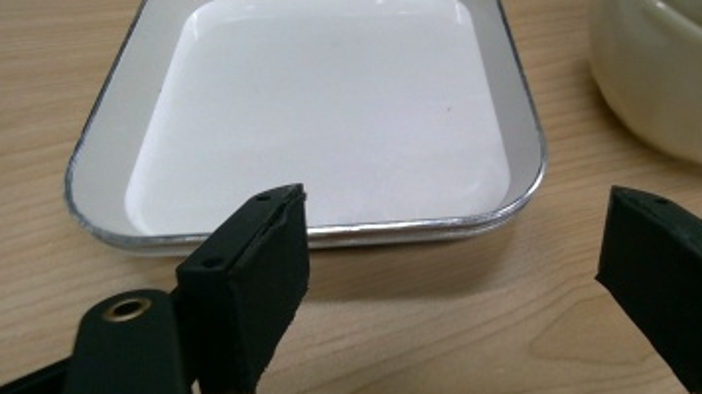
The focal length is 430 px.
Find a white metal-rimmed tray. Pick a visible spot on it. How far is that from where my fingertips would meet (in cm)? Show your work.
Where the fingertips would meet: pixel (450, 216), depth ≈ 11.4 cm
White metal-rimmed tray: pixel (316, 69), depth ≈ 18.9 cm
Forward = object depth - fingertip depth = 18.9 - 11.4 = 7.5 cm
Right of the fingertips ≈ -5.3 cm
Down from the fingertips ≈ -6.0 cm
Straight-line distance = √(forward² + right² + down²) = √(7.5² + (-5.3)² + (-6.0)²) = 11.0 cm
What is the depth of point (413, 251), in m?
0.148
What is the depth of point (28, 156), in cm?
16.4
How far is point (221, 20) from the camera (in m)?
0.203
